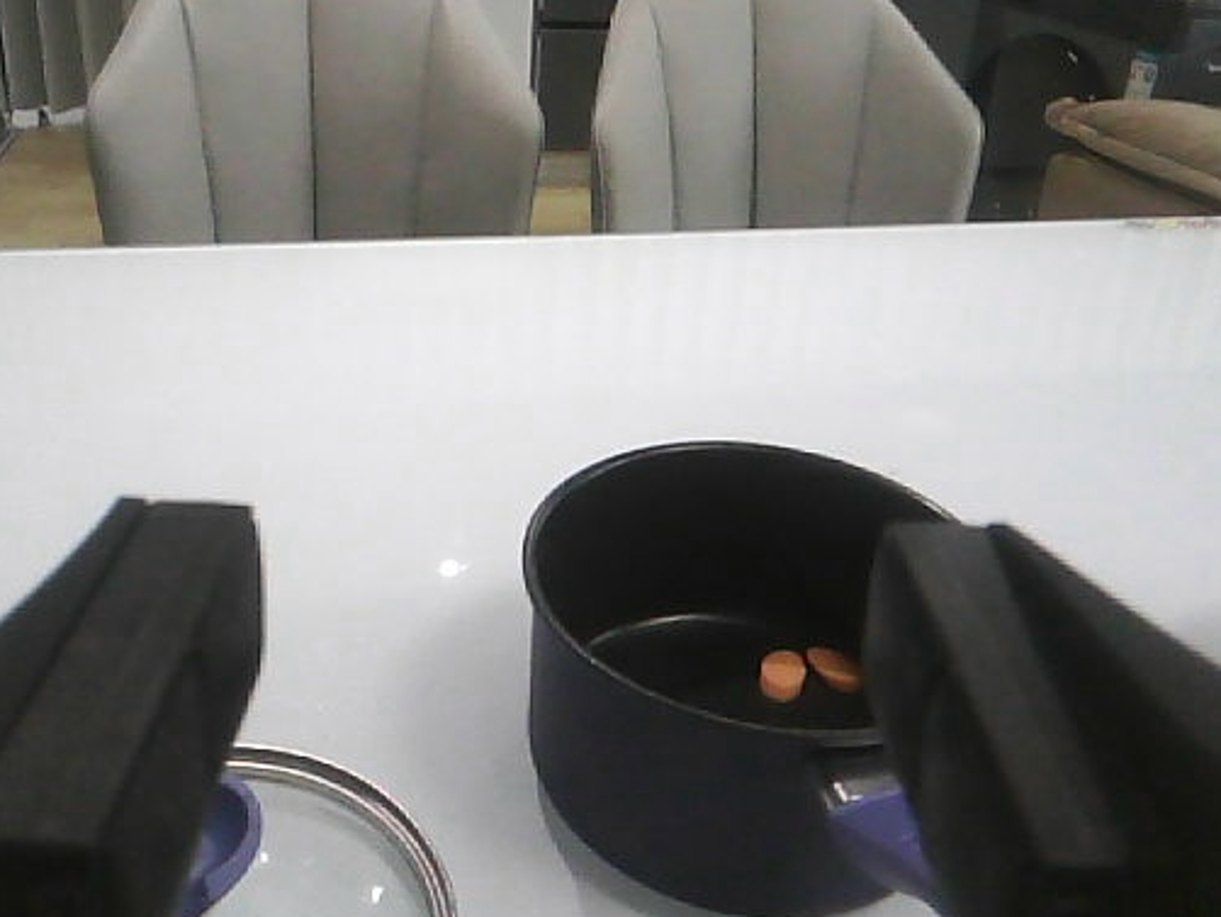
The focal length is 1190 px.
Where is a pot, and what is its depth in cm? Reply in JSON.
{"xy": [682, 560], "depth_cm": 50.3}
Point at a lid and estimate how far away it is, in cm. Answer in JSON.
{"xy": [346, 874], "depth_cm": 39.4}
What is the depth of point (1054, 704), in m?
0.084
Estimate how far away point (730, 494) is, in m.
0.490
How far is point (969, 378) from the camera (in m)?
0.771
